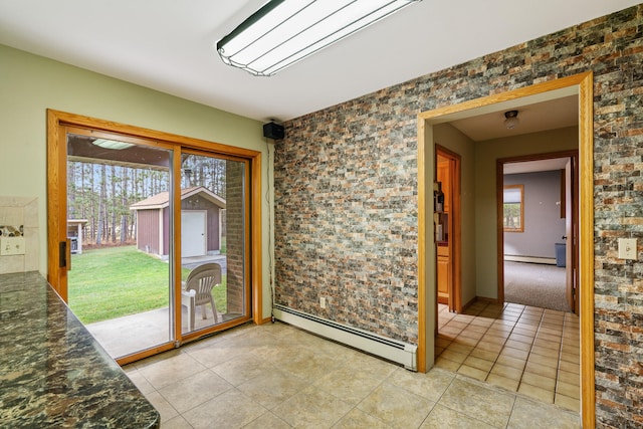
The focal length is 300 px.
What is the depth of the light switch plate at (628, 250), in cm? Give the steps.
Edge pixels: (627, 238), (627, 259)
Physical span ≈ 12.6 cm
Span in pixels = 259 − 238 = 21 px
Distance from the camera = focal length × physical span / span in pixels = 300 × 12.6 / 21 = 180.0 cm
